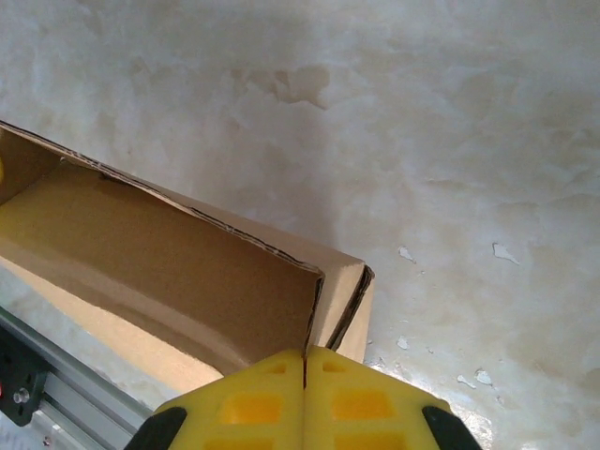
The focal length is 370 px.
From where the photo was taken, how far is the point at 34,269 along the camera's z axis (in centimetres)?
13.4

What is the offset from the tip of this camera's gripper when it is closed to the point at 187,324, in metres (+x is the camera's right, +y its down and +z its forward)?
(-0.038, -0.004, 0.027)

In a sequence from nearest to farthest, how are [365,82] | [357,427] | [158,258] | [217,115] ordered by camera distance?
[357,427], [158,258], [365,82], [217,115]

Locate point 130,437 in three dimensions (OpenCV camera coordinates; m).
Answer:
(-0.144, 0.177, 0.310)

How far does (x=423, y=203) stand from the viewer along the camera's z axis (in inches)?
8.58

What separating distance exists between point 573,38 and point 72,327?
420 mm

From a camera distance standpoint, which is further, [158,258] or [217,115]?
[217,115]

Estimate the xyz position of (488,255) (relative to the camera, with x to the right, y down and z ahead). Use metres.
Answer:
(0.106, 0.015, 0.206)

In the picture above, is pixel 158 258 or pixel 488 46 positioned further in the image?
pixel 488 46

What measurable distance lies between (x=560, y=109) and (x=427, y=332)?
14.1cm

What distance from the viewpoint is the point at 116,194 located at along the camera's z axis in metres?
0.151

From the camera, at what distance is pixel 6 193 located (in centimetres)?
14.6

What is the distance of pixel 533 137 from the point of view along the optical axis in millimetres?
196

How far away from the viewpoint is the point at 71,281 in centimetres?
13.1

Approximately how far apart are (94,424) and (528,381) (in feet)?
1.136

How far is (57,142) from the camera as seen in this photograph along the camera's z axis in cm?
33.4

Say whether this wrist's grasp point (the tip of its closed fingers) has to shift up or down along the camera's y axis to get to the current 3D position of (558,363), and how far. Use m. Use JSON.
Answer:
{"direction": "down", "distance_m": 0.036}

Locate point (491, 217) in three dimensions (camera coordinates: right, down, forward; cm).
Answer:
(10.7, -0.7, 20.5)

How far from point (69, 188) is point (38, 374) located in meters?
0.284

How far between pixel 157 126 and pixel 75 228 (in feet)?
0.561

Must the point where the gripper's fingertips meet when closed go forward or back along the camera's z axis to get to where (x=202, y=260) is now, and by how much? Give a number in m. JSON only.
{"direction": "forward", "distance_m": 0.039}

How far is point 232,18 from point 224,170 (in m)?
0.109

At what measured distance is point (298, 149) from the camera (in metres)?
0.246

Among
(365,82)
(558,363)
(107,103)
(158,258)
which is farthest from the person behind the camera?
(107,103)

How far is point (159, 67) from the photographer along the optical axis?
0.288 m

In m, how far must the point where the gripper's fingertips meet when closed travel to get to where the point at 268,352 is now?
0.020
